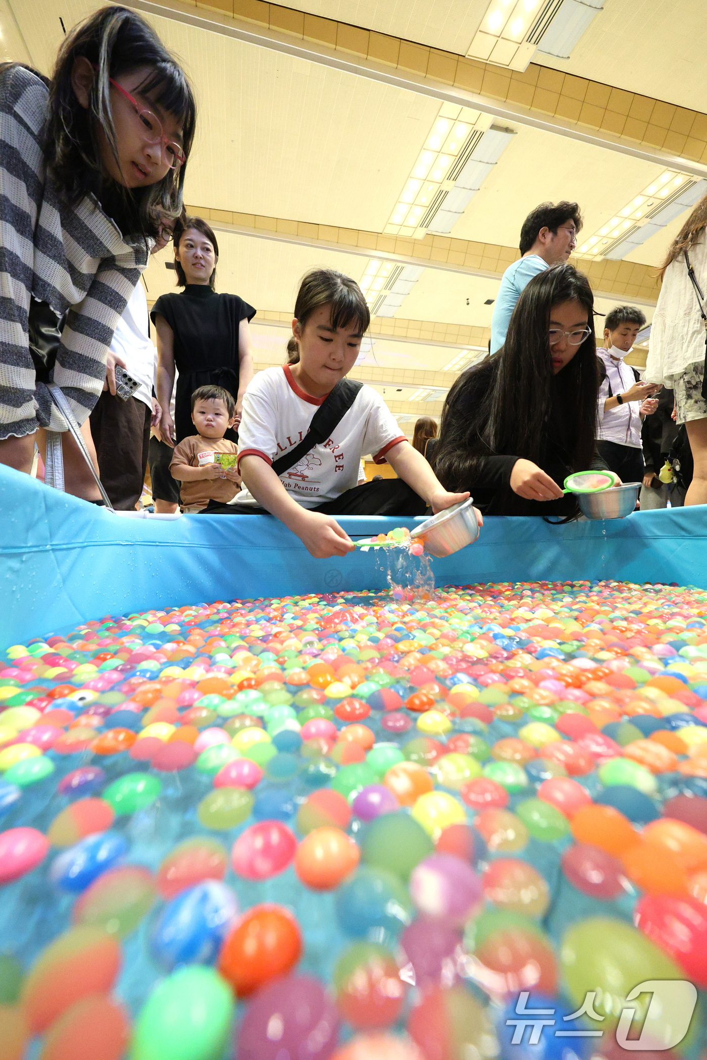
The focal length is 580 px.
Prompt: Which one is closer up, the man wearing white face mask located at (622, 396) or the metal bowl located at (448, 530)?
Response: the metal bowl

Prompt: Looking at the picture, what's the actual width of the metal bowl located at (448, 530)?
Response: 0.13 m

